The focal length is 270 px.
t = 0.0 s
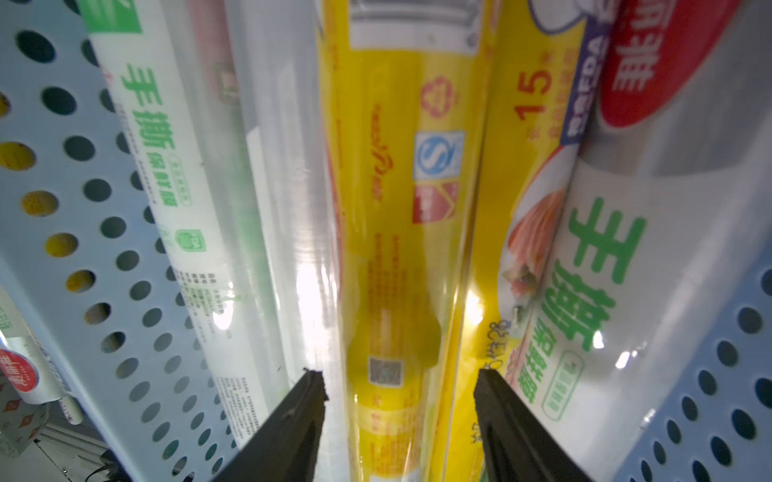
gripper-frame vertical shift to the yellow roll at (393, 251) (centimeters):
up by 5
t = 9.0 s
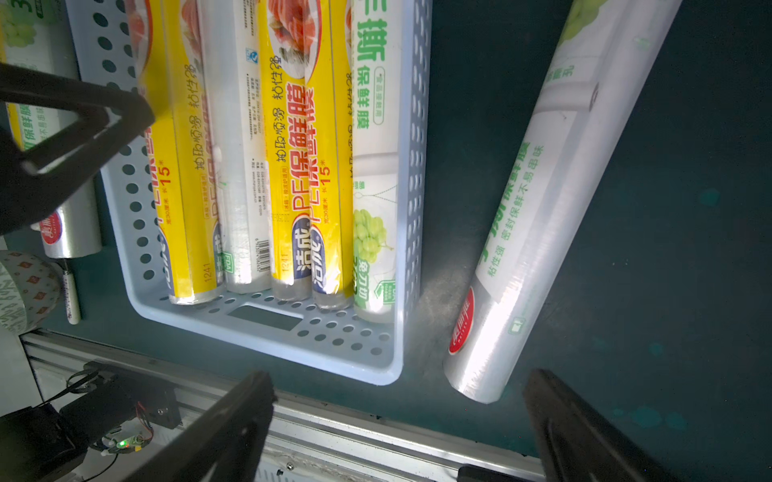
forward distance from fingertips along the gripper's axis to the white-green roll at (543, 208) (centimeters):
9
